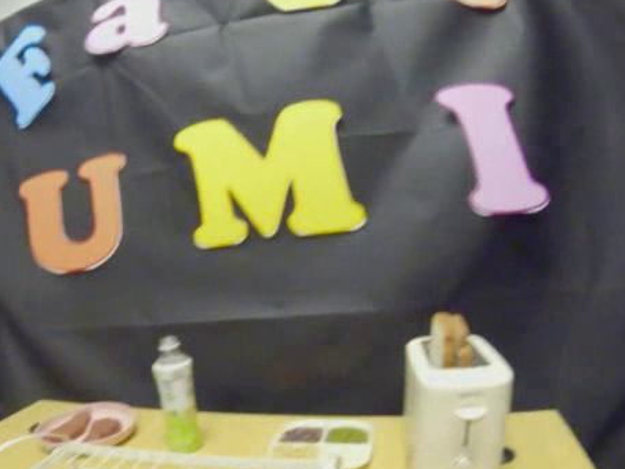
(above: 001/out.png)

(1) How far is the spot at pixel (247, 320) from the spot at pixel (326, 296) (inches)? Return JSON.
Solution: {"answer_in": 6.5}
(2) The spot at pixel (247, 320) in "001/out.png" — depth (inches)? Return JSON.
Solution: {"answer_in": 33.5}
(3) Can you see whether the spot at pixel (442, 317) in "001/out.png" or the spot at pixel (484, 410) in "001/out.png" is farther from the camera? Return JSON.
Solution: {"answer": "spot at pixel (442, 317) in \"001/out.png\""}
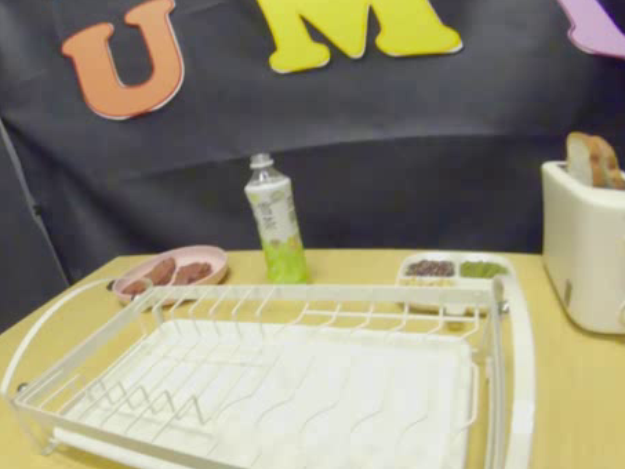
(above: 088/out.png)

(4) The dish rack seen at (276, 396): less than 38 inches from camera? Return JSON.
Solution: {"answer": true}
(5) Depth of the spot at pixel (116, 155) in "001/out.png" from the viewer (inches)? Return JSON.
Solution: {"answer_in": 35.8}
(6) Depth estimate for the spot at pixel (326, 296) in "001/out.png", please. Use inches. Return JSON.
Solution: {"answer_in": 33.0}
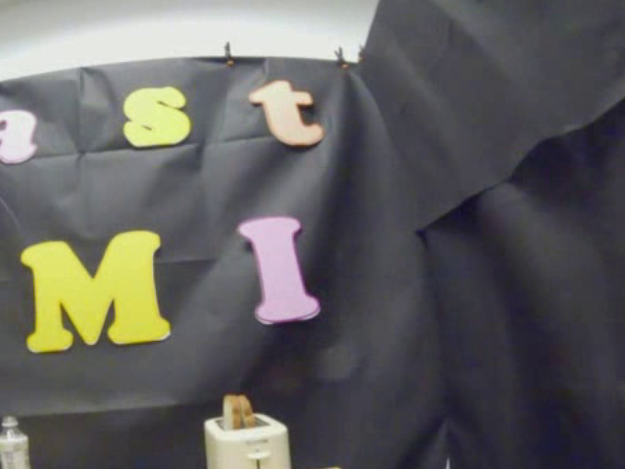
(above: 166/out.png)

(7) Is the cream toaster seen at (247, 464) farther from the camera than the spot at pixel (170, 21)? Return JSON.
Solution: {"answer": false}
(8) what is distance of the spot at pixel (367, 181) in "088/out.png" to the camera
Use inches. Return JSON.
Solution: {"answer_in": 30.4}
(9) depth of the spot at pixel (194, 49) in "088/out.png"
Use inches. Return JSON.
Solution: {"answer_in": 30.4}
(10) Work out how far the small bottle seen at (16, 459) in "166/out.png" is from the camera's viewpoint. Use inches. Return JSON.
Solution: {"answer_in": 20.7}
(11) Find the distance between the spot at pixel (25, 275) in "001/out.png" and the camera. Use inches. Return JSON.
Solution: {"answer_in": 36.0}
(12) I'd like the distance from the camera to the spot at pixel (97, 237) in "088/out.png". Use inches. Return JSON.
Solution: {"answer_in": 37.5}
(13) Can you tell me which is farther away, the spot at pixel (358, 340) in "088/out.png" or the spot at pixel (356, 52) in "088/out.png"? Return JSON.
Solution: {"answer": "spot at pixel (356, 52) in \"088/out.png\""}
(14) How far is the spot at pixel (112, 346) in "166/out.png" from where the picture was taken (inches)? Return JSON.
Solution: {"answer_in": 34.7}
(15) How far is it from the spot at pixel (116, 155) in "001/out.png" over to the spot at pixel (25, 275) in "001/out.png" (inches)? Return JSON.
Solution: {"answer_in": 16.2}
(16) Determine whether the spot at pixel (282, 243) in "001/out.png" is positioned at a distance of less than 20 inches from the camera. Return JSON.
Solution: {"answer": false}
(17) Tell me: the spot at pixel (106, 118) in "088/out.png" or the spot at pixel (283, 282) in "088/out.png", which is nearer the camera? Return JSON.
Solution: {"answer": "spot at pixel (283, 282) in \"088/out.png\""}
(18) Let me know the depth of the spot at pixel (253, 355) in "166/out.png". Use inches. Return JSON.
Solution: {"answer_in": 38.7}
